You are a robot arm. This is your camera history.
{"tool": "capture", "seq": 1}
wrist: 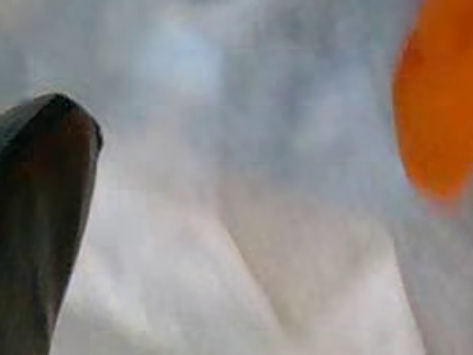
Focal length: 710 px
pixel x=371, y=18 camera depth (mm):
886
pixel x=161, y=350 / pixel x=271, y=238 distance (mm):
169
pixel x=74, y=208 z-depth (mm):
91
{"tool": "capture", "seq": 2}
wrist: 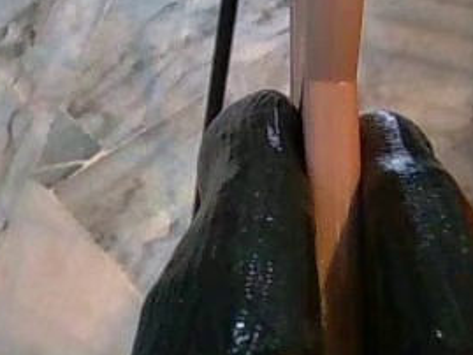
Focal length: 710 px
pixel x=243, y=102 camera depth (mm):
88
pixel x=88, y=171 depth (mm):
976
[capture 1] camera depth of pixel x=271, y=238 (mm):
808
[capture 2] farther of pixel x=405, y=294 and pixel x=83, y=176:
pixel x=83, y=176
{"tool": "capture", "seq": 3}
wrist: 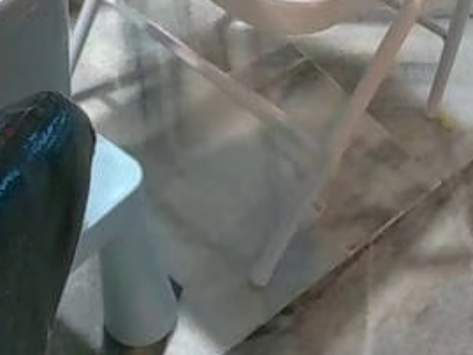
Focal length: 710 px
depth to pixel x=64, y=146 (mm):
91
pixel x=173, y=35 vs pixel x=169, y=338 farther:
pixel x=173, y=35
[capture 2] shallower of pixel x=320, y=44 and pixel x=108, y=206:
pixel x=320, y=44
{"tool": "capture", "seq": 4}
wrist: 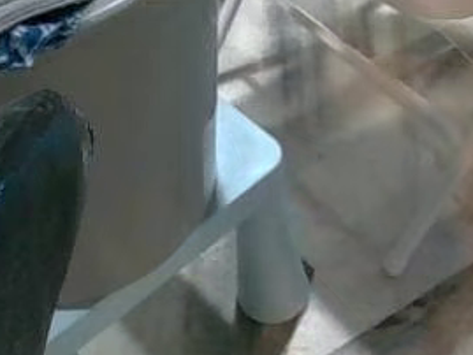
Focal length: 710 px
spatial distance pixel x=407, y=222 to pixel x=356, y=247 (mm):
78
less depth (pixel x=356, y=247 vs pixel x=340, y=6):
pixel x=356, y=247
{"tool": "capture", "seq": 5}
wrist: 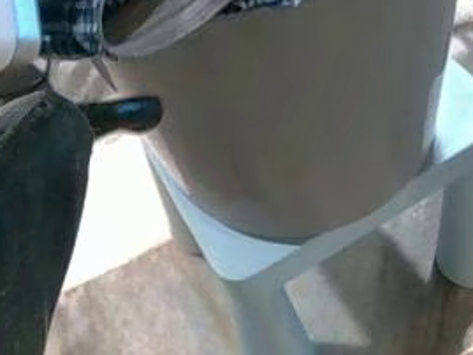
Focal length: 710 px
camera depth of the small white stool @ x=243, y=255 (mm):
594
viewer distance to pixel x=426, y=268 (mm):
853
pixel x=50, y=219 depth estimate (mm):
88
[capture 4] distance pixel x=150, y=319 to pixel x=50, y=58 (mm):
586
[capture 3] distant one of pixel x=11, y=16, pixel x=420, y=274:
pixel x=420, y=274
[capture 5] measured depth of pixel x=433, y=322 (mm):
819
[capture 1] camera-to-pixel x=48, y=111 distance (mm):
94
